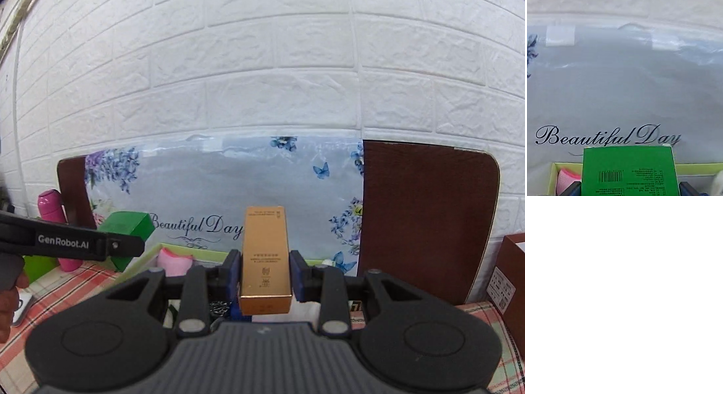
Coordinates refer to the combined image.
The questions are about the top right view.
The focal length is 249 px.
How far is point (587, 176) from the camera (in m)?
0.143
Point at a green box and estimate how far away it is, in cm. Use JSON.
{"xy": [631, 194], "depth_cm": 13.5}
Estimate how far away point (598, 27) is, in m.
0.242
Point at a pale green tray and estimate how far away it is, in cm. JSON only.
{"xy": [567, 167], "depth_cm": 30.4}
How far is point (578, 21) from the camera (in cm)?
24.5
